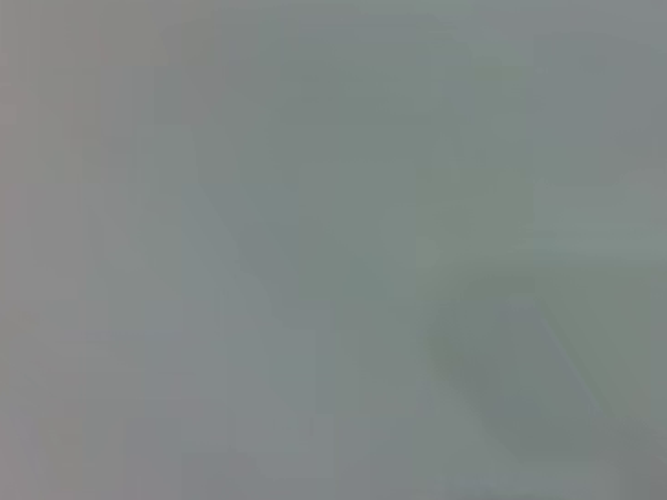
### the depth at point (215,251) in cm? Just the number.
31.4

### Please tell me the depth of point (297,429) as seen from the camera. (in cm) Just the number.
27.8

### What distance is point (101,387) from the camera at in cm? Just the number.
28.4

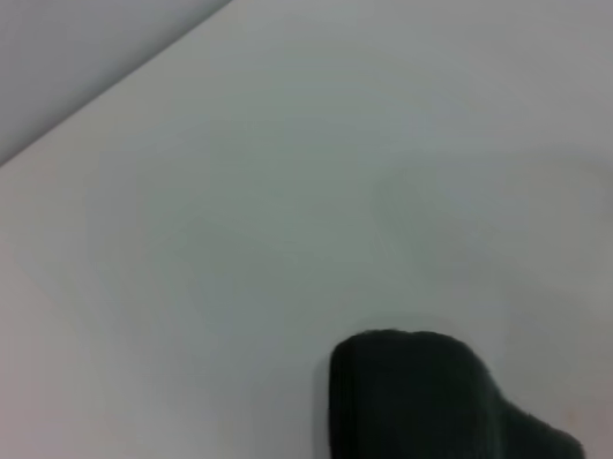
### the depth at point (24,308) in cm? Just the number.
25.1

### Please tell me the depth of point (217,385) as seen from the camera. (in cm) Just the number.
23.6

### What distance is point (560,99) from the camera at in cm? Just the number.
32.0

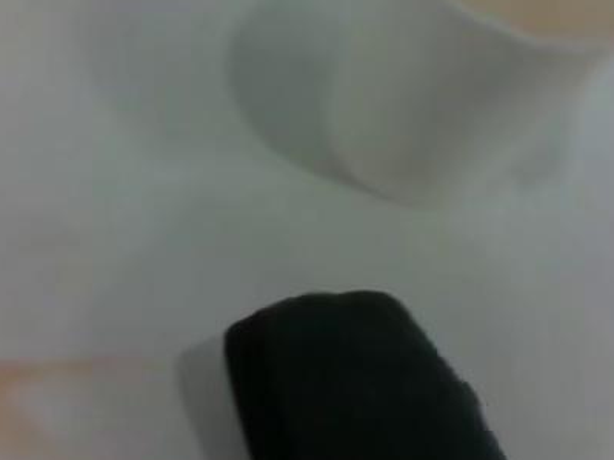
### the depth at point (105,431) in cm? Just the number.
20.6

### Please tell me the depth of point (403,148) as seen from the camera. (in cm) Just the number.
23.5

### What distance is point (79,137) from the camera at in cm? Just the number.
24.0

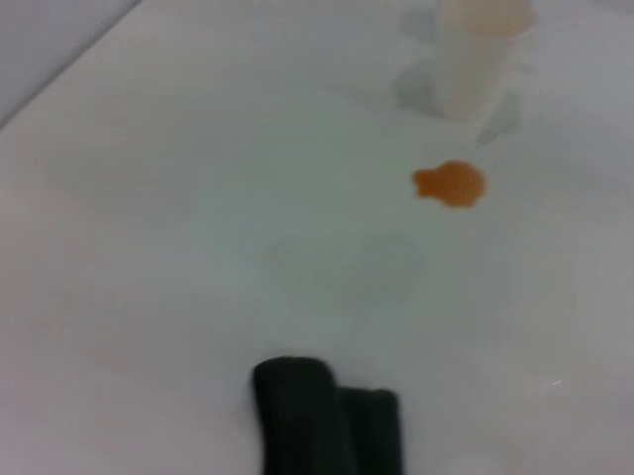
### the depth at point (140,337) in cm? Just the number.
35.6

### Please tell me the depth of point (396,257) as seen from the camera. (in cm) Just the number.
39.9

### What distance is point (524,185) from the camera at in cm? Just the number.
44.4

